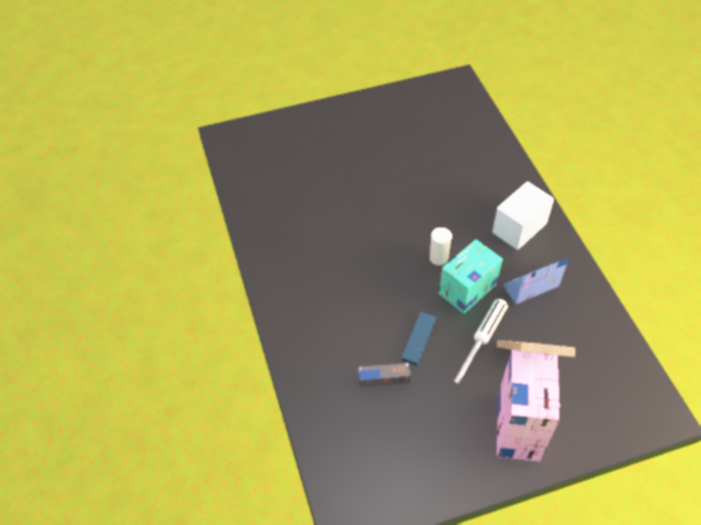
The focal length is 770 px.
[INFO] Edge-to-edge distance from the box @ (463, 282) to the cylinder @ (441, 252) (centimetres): 3.2 cm
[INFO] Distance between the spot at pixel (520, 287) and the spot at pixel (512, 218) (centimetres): 12.1 cm
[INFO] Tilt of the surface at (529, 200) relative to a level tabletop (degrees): 0°
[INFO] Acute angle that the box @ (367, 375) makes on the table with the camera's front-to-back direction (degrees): 87°
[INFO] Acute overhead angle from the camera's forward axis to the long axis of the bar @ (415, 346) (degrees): 23°
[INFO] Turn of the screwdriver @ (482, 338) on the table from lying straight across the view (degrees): 59°
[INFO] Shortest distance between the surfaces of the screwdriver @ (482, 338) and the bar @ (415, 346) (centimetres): 5.8 cm
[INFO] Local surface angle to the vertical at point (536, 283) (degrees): 0°
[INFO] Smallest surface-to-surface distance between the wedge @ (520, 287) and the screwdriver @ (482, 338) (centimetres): 2.0 cm
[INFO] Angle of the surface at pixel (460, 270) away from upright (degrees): 89°
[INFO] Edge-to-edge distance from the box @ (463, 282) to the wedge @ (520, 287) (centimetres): 1.0 cm
